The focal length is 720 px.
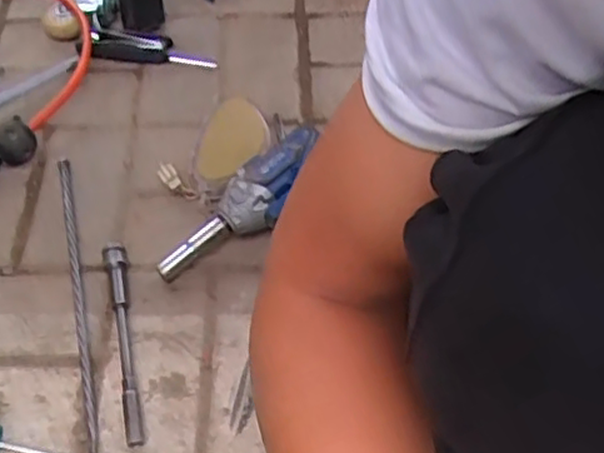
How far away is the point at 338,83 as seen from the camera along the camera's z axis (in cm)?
84.9

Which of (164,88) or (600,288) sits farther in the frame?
(164,88)

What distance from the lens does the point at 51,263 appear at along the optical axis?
0.687 meters

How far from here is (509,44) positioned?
0.236 metres

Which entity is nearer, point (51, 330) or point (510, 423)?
point (510, 423)

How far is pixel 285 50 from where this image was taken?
0.908 m

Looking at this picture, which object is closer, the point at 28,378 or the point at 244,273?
the point at 28,378

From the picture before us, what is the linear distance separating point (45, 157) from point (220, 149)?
0.196 m

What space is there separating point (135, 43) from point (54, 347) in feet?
1.313

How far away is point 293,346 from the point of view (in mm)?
341

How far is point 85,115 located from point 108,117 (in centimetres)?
2.7

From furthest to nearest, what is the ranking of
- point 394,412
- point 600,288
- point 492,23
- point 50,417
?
point 50,417
point 394,412
point 492,23
point 600,288

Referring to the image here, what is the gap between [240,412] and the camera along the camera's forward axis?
60.6 cm

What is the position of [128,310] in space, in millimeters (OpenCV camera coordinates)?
(-163, 79, 662)

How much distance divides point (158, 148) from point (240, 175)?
148 millimetres

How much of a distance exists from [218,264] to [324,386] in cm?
36.4

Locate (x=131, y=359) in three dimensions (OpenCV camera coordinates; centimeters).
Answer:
(-15.2, 11.9, 63.1)

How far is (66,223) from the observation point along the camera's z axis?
0.711 metres

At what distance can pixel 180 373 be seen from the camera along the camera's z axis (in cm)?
62.9

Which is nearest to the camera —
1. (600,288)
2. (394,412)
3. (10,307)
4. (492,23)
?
(600,288)

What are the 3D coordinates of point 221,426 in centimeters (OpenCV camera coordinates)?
(-6.8, 16.7, 60.0)

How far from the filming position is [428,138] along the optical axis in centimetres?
27.5

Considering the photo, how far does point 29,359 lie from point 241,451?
0.690ft
